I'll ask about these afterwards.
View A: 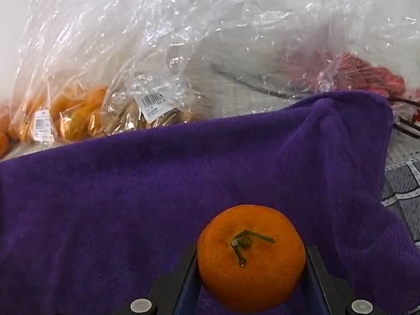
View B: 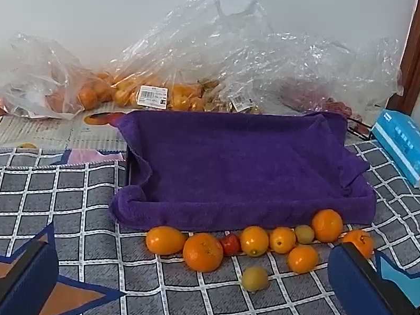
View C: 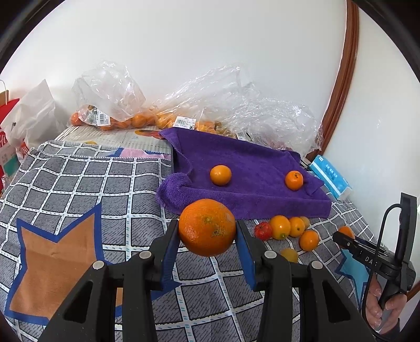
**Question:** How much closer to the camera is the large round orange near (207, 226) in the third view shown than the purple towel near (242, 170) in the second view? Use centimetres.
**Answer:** 35.8 cm

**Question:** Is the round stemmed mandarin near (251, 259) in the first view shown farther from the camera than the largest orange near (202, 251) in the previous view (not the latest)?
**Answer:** No

